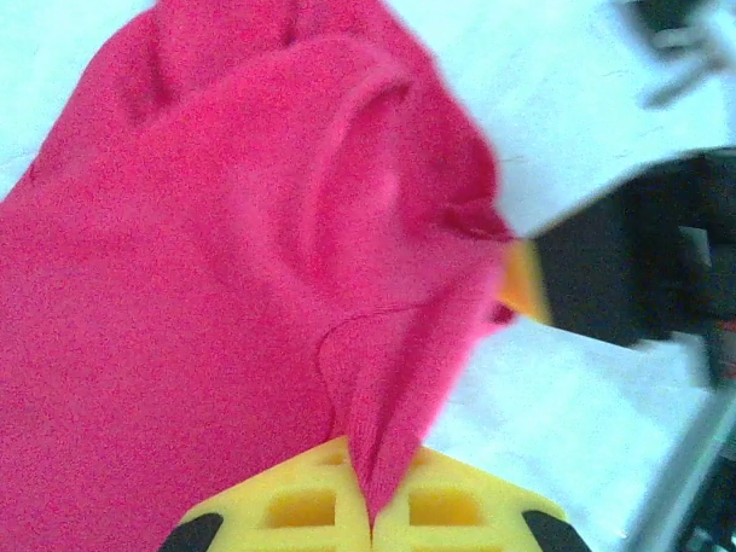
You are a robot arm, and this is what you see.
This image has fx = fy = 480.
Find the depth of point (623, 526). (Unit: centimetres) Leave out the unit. 30.4
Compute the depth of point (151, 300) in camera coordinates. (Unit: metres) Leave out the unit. 0.195
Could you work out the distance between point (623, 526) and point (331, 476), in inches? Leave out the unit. 12.5
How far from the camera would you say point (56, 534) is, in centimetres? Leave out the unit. 17.9
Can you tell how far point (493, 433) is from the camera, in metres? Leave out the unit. 0.272
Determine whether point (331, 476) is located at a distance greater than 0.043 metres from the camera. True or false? True
